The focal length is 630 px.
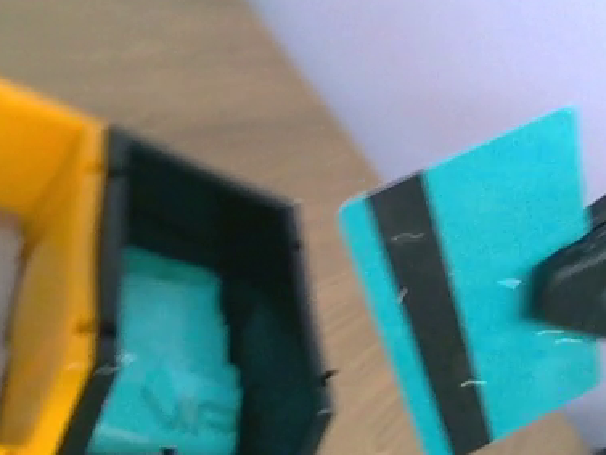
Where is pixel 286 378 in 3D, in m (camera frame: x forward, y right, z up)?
(0.330, -0.008, -0.079)

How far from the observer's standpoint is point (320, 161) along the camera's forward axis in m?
0.610

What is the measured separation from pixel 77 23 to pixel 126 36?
1.56 inches

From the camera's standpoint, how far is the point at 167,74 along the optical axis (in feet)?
1.766

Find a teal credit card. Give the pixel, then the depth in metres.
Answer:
[483,307], 0.142 metres

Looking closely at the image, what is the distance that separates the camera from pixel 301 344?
1.083 ft

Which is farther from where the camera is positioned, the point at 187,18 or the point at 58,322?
the point at 187,18

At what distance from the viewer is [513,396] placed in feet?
0.511

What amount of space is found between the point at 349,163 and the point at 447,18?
18.0 cm

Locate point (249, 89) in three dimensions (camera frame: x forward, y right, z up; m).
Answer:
(0.608, -0.048, 0.129)

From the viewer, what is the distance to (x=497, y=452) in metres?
0.504

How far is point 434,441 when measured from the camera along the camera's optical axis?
155 mm

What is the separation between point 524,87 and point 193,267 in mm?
395

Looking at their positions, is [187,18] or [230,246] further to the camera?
[187,18]

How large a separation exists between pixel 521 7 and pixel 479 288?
21.45 inches

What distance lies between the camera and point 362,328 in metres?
0.494

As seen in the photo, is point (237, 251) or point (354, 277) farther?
point (354, 277)

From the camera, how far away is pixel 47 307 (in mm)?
275
